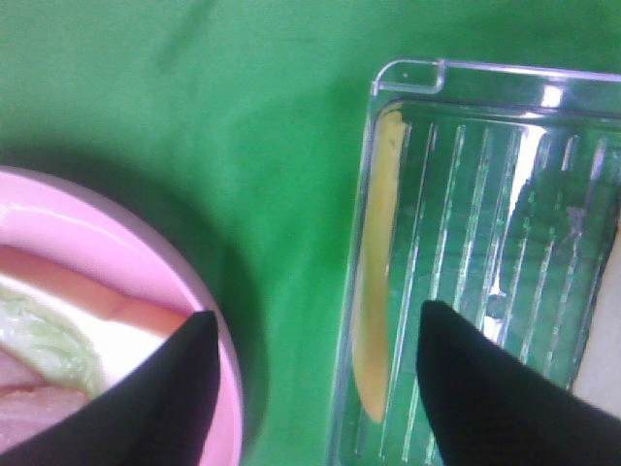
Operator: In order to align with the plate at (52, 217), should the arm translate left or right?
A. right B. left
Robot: B
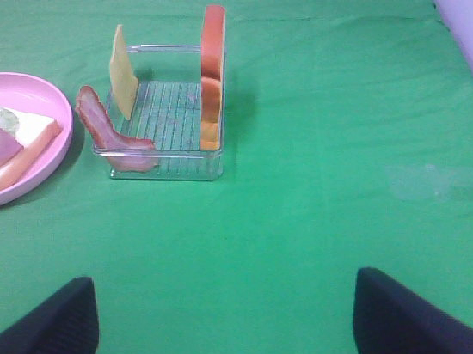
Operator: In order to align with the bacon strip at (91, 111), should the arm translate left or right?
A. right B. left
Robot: B
